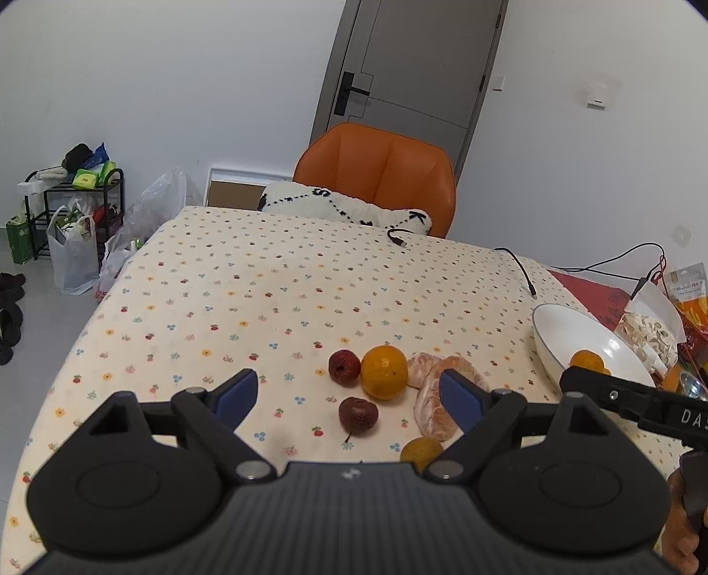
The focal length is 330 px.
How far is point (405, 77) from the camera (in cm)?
143.1
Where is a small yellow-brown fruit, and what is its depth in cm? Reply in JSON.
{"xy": [421, 450], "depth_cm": 18.4}
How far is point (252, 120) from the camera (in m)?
1.435
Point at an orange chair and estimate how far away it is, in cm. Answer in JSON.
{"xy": [376, 176], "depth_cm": 96.2}
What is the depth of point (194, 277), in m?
0.315
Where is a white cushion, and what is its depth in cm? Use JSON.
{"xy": [344, 208], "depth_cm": 87.8}
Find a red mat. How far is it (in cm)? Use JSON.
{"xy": [592, 292], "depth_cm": 62.6}
